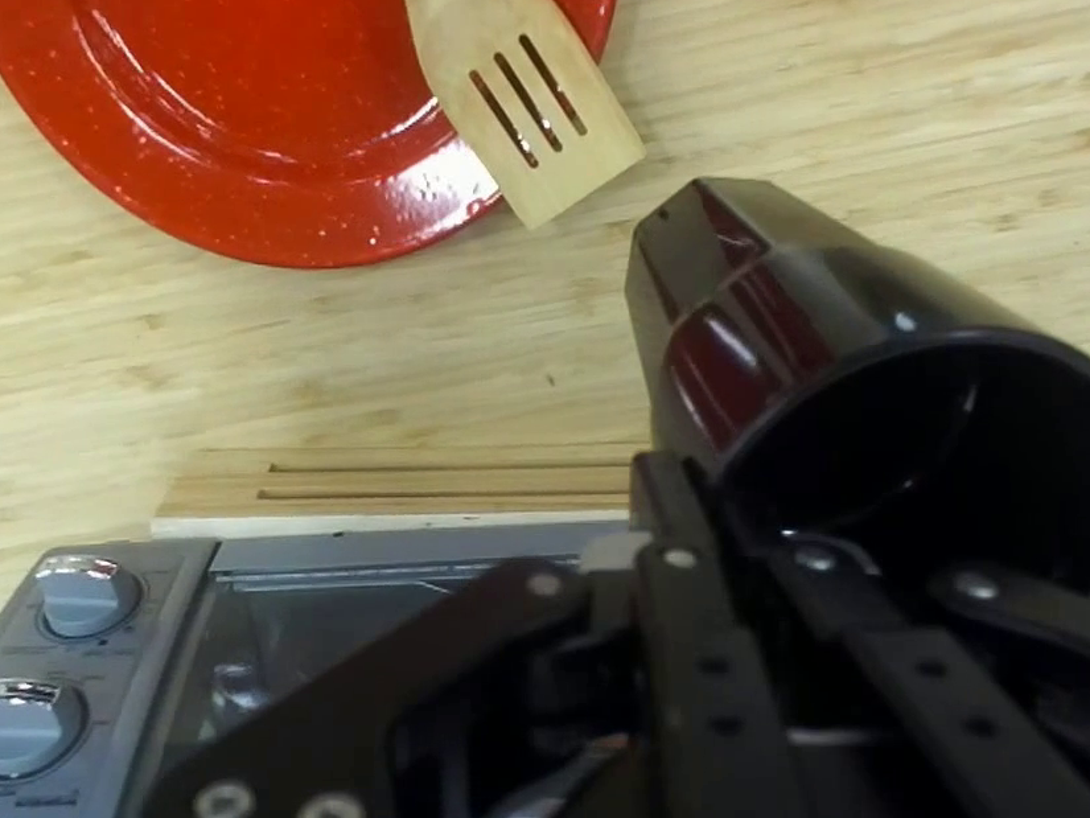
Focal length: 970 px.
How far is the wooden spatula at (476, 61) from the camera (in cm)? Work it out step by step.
Real size ≈ 5.8 cm
Edges: (432, 92), (557, 8)
Apparent size = √((557 − 432)² + (92 − 8)²) = 151 px
Distance from the camera = focal length × real size ÷ apparent size = 970 × 5.8 ÷ 151 = 37.3 cm
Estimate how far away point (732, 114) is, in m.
0.42
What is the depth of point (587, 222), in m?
0.44
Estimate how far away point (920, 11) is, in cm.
39.9
